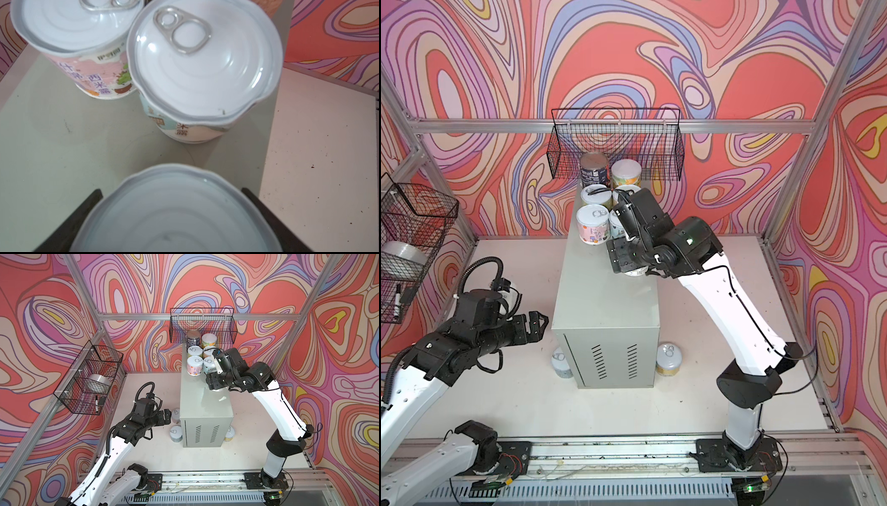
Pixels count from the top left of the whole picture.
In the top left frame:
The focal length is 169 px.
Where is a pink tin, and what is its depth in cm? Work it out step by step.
Pixel: (77, 17)
Endpoints: (10, 13), (129, 28)
Size in pixels = sqrt((129 - 10)^2 + (28 - 13)^2) = 120 px
Actual size: about 6.7 cm
Depth = focal length * actual size / size in pixels = 169 * 6.7 / 120 = 9.4 cm
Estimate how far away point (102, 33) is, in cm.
9.0
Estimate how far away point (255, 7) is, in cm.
8.9
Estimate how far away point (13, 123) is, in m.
0.136
